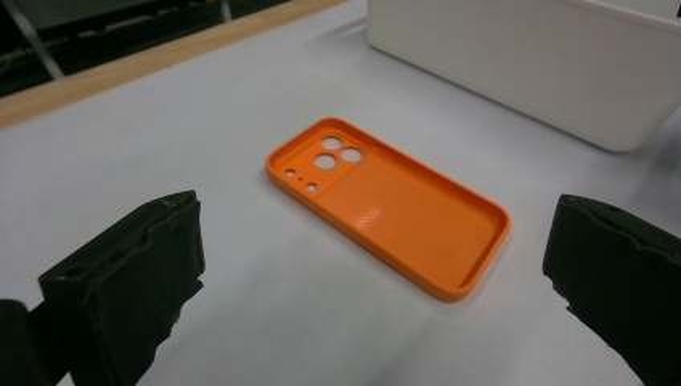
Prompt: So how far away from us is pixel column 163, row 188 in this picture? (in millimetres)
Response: 237 mm.

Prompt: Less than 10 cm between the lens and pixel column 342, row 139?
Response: Nope.

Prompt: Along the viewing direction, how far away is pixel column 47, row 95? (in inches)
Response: 13.7 in.

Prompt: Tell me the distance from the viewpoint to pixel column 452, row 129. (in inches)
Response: 11.1 in.

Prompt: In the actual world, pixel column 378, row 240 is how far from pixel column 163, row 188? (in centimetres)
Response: 14.9 cm.

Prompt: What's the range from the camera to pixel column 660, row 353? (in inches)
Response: 2.4 in.

